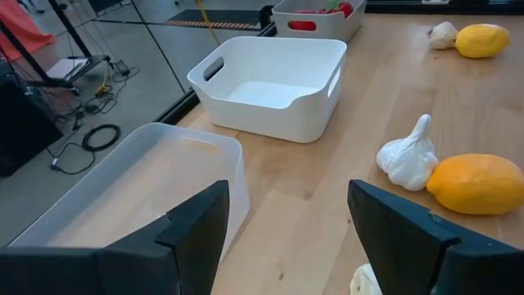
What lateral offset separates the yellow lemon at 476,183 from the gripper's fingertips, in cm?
About 16.8 cm right, I think.
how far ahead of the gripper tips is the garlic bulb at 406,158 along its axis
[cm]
Close to 14.5 cm.
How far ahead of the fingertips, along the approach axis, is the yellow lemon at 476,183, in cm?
The yellow lemon at 476,183 is 10.2 cm ahead.
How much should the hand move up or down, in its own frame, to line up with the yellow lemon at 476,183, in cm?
It's 4.7 cm down.
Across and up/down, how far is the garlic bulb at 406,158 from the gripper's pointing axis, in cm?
You'd move 12.9 cm right and 4.1 cm down.
